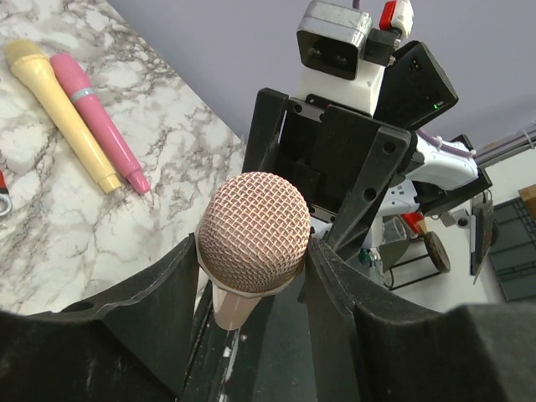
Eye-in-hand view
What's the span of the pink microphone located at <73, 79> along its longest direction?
23.4 centimetres or so.

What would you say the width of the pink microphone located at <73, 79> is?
Best guess: 3.4 centimetres.

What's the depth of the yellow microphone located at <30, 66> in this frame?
Maybe 43.6 centimetres.

